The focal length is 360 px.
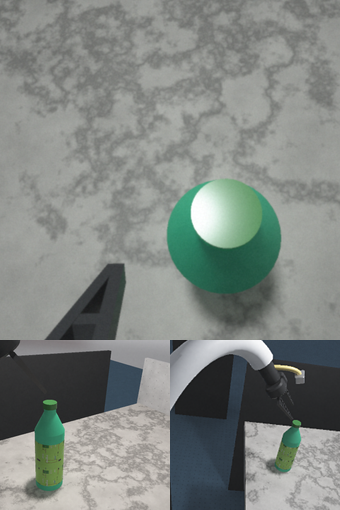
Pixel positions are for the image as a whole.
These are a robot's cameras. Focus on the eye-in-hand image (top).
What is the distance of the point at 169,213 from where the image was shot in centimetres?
38.0

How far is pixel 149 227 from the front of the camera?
378 mm

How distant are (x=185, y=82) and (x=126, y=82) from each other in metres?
0.07

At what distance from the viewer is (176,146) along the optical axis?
40.2 centimetres

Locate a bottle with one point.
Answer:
[223, 229]

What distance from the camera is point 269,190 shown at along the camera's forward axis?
375 millimetres

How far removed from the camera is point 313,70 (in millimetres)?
411

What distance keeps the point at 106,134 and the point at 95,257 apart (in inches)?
5.35

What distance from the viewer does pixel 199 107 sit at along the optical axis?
0.41 metres

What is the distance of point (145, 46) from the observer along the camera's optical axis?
17.62 inches

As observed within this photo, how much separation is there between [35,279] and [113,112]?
19.9cm

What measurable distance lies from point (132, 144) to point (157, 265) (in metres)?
0.14

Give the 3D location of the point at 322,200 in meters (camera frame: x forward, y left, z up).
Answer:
(0.366, -0.154, -0.031)

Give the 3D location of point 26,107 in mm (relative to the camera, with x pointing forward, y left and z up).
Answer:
(440, 172, 75)

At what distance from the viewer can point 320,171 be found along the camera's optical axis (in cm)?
37.5
